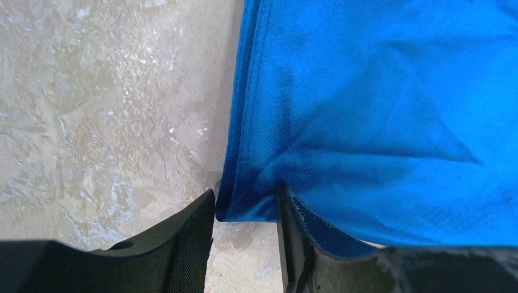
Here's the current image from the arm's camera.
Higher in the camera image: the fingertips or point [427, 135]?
Point [427, 135].
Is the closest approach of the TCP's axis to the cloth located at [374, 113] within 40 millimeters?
Nope.
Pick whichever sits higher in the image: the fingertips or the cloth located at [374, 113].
The cloth located at [374, 113].
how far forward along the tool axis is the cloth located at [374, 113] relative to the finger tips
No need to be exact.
About 2 centimeters.
